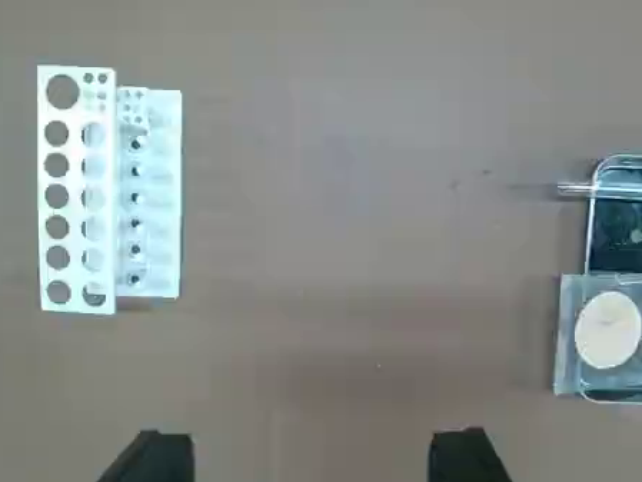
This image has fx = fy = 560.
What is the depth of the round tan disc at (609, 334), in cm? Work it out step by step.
Real span ≈ 8.1 cm
Endpoints: (609, 292), (609, 368)
Apparent span = 368 − 292 = 76 px
Distance = focal length × real span / apparent span = 560 × 8.1 / 76 = 59.7 cm
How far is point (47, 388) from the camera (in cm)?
61.9
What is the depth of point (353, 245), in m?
0.59
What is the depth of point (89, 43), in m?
0.57
